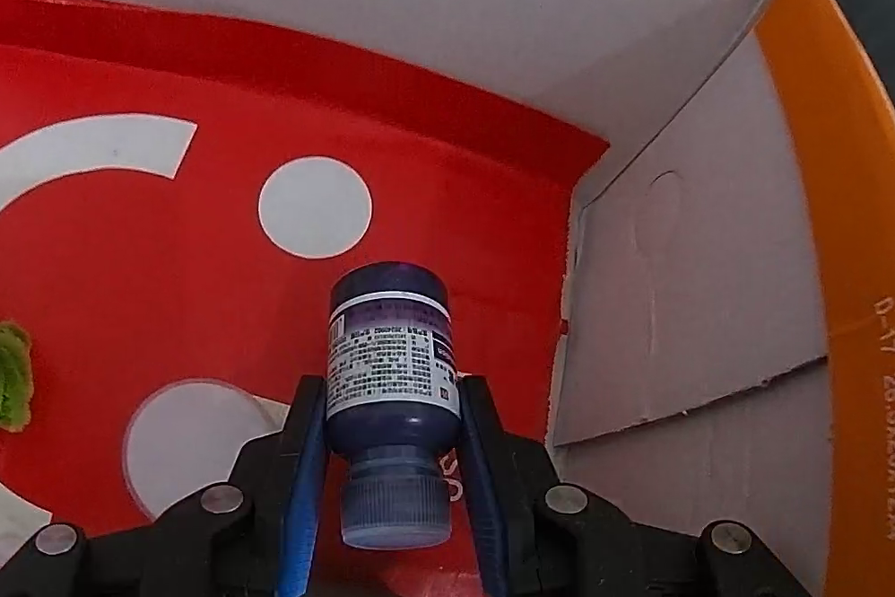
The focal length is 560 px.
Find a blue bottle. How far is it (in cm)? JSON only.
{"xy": [395, 418], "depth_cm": 9.7}
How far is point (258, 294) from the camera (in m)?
0.149
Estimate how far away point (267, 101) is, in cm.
17.2
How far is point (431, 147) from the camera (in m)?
0.175
